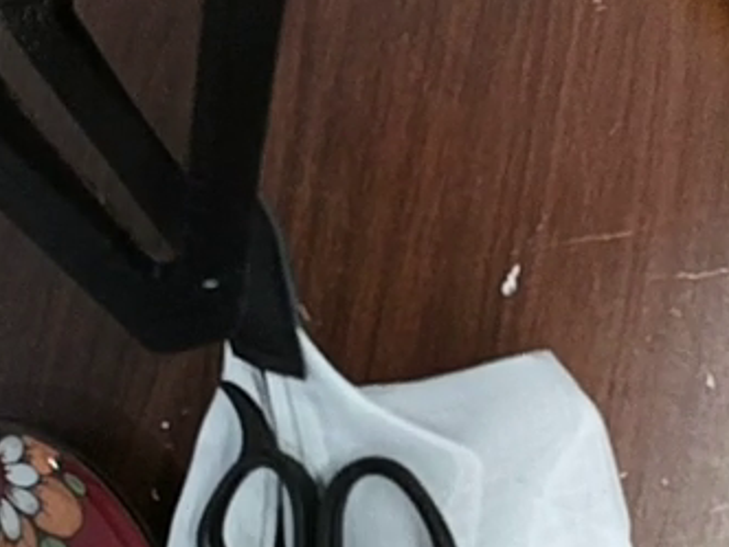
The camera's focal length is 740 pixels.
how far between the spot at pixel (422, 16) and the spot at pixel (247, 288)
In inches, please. 5.9 in
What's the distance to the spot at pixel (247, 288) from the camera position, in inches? 4.9 in
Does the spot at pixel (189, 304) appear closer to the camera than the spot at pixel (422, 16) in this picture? Yes
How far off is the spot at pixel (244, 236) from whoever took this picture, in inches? 4.3 in
